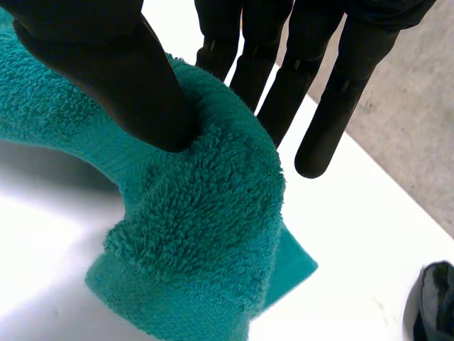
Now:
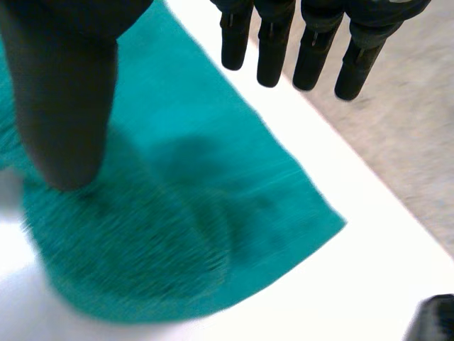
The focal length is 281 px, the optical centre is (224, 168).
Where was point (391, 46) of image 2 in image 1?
[395, 57]
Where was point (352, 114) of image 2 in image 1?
[361, 117]
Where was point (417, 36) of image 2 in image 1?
[415, 51]
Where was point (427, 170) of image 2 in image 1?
[427, 163]
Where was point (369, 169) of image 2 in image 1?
[378, 164]
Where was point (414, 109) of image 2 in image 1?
[414, 112]
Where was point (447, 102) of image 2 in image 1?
[442, 106]
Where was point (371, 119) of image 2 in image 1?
[378, 121]
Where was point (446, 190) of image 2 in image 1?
[443, 179]
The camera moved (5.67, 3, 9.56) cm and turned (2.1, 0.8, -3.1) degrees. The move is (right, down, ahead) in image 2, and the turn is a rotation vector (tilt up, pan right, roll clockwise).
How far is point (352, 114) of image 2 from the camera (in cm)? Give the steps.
Match in image 1: (361, 117)
Lens distortion: small
With the camera's turn undone = (361, 117) rotated by (-2.1, -0.8, 3.1) degrees = (358, 135)
Shift in y = 135 − 114 = 21 px
Pixels from centre = 135 − 168 = -33 px
Depth = (focal length × move down − pixels from centre × move ahead) / shift = (281 × 3 − (-33) × 9.56) / 21 = (843 − (-315.48)) / 21 = 1158.48 / 21 = 55.2 cm
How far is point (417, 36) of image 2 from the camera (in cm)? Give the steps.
Match in image 1: (415, 51)
Lens distortion: small
With the camera's turn undone = (415, 51) rotated by (-2.1, -0.8, 3.1) degrees = (412, 74)
Shift in y = 74 − 36 = 38 px
Pixels from centre = 74 − 168 = -94 px
Depth = (focal length × move down − pixels from centre × move ahead) / shift = (281 × 3 − (-94) × 9.56) / 38 = (843 − (-898.64)) / 38 = 1741.64 / 38 = 45.8 cm
